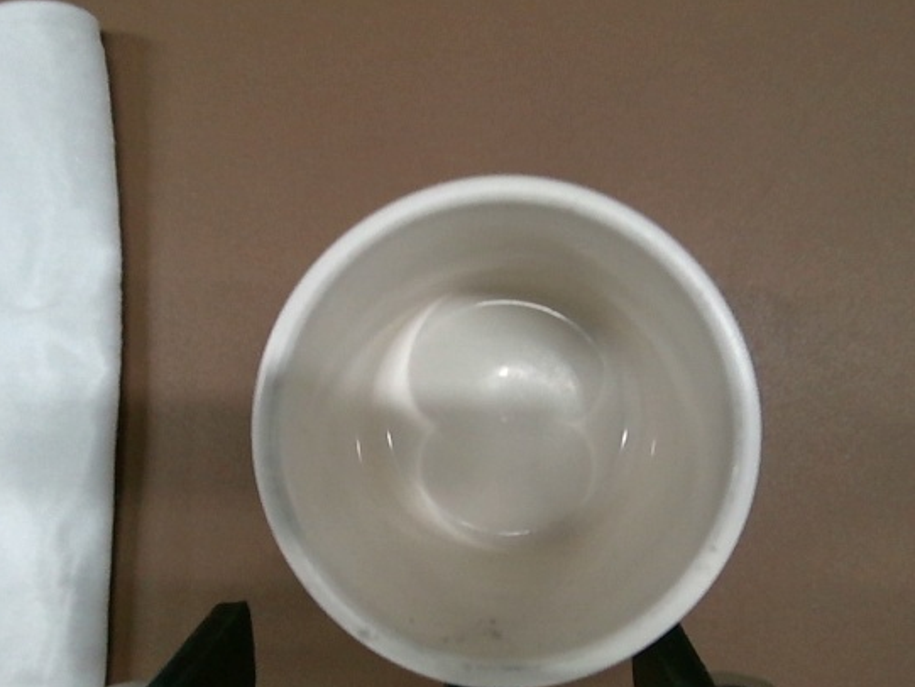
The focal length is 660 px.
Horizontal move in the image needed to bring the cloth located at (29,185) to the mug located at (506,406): right.
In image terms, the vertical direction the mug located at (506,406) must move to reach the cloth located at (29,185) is up.
